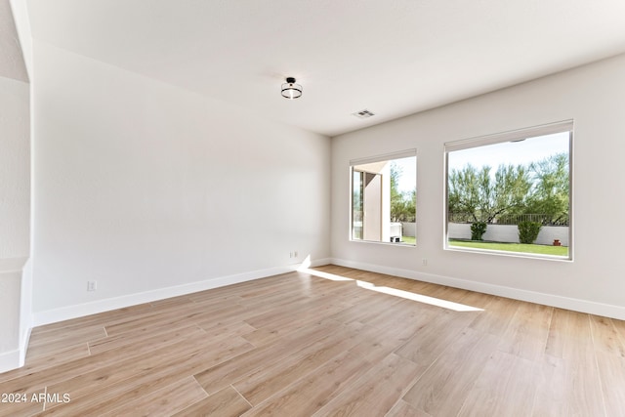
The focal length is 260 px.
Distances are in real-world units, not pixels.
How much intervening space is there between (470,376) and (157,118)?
428 cm

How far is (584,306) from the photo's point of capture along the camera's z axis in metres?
3.04

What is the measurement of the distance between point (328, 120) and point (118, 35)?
320 centimetres

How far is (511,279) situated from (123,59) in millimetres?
5545

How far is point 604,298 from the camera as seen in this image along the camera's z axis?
2.95 m

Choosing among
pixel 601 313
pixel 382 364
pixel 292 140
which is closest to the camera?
pixel 382 364

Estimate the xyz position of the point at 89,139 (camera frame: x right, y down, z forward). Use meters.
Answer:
(-2.52, -0.78, 2.97)

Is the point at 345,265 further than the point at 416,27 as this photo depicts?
Yes

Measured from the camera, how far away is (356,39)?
2.63 meters

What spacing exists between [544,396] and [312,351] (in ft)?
5.18

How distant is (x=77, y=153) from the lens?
2893 mm

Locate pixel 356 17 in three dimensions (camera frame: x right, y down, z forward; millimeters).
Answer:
(393, -1693, 2328)

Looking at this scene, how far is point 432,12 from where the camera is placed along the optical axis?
2.27 metres

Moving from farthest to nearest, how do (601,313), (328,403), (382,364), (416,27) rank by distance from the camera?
1. (601,313)
2. (416,27)
3. (382,364)
4. (328,403)

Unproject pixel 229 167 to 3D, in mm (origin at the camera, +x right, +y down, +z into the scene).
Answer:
(-1336, -656, 4211)

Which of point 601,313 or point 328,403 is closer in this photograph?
point 328,403

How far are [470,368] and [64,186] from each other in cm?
419

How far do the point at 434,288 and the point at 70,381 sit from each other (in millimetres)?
4129

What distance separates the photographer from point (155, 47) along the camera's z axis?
2.77m

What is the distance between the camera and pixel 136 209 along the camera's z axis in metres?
3.31

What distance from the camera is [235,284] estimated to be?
4.21m

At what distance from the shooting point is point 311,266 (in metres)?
5.54

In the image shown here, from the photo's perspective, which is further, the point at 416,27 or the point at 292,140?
the point at 292,140
